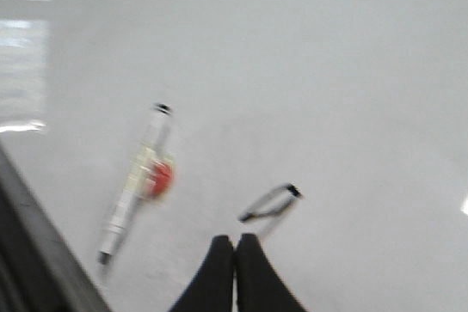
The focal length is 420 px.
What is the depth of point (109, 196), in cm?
35.4
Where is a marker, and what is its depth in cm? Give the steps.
Pixel: (140, 182)
Endpoints: (108, 262), (169, 108)
Size in the image = √((169 − 108)² + (262 − 108)²) = 166 px
Actual size ≈ 14.4 cm
Depth = focal length × actual size ÷ size in the image = 420 × 14.4 ÷ 166 = 36.4 cm
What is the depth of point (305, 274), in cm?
26.3
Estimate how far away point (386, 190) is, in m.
0.28
